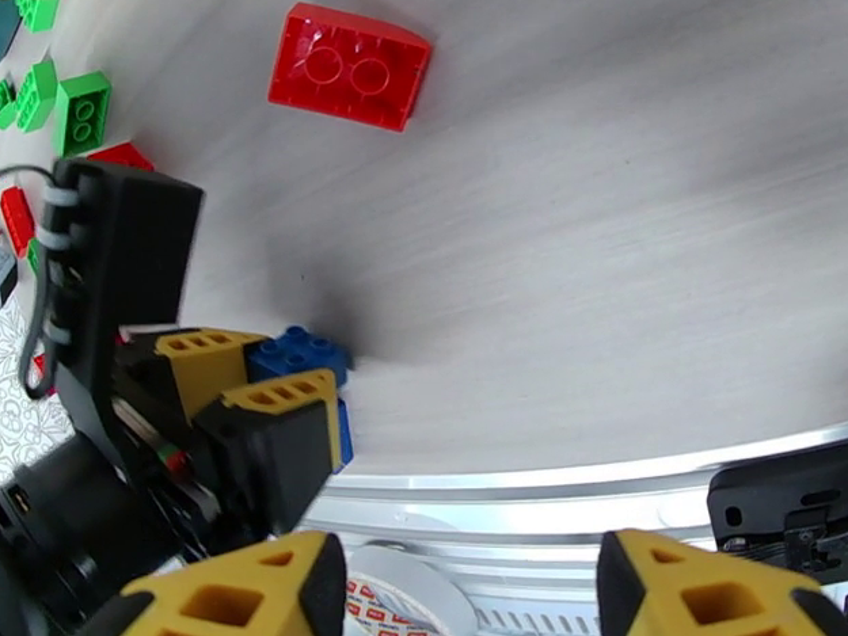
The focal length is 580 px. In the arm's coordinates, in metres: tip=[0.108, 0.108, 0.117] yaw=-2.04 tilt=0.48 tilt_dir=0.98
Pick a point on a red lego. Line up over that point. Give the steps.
Red lego: pixel (346, 65)
Where the gripper would land: (643, 302)
Offset right in the picture ≈ -0.094 m
Offset up in the picture ≈ 0.072 m
Picture right, in the arm's axes = (cos(yaw), sin(yaw)) = (cos(-2.04), sin(-2.04)) = (-0.452, -0.892)
Picture up, in the arm's axes = (-sin(yaw), cos(yaw)) = (0.892, -0.452)
Move = offset right × picture right + offset up × picture up = -0.094 × (-0.452, -0.892) + 0.072 × (0.892, -0.452) = (0.107, 0.051) m
New position = tip + move = (0.108, 0.108) + (0.107, 0.051) = (0.215, 0.159) m
Distance to move = √(0.107² + 0.051²) = 0.119 m
Lined up before the move (within 0.02 m)? 0.119 ≥ 0.02, so no
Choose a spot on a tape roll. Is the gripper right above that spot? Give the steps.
Tape roll: pixel (399, 617)
Where the gripper would land: (643, 302)
Offset right in the picture ≈ -0.115 m
Offset up in the picture ≈ -0.257 m
Picture right, in the arm's axes = (cos(yaw), sin(yaw)) = (cos(-2.04), sin(-2.04)) = (-0.452, -0.892)
Picture up, in the arm's axes = (-sin(yaw), cos(yaw)) = (0.892, -0.452)
Move = offset right × picture right + offset up × picture up = -0.115 × (-0.452, -0.892) + (-0.257) × (0.892, -0.452) = (-0.177, 0.219) m
New position = tip + move = (0.108, 0.108) + (-0.177, 0.219) = (-0.069, 0.327) m
Distance to move = √((-0.177)² + 0.219²) = 0.282 m
Lined up (within 0.02 m)? 0.282 ≥ 0.02, so no
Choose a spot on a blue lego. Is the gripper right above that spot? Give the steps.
Blue lego: pixel (297, 351)
Where the gripper would land: (643, 302)
Offset right in the picture ≈ -0.137 m
Offset up in the picture ≈ -0.046 m
Picture right, in the arm's axes = (cos(yaw), sin(yaw)) = (cos(-2.04), sin(-2.04)) = (-0.452, -0.892)
Picture up, in the arm's axes = (-sin(yaw), cos(yaw)) = (0.892, -0.452)
Move = offset right × picture right + offset up × picture up = -0.137 × (-0.452, -0.892) + (-0.046) × (0.892, -0.452) = (0.021, 0.143) m
New position = tip + move = (0.108, 0.108) + (0.021, 0.143) = (0.129, 0.251) m
Distance to move = √(0.021² + 0.143²) = 0.145 m
Lined up (within 0.02 m)? 0.145 ≥ 0.02, so no
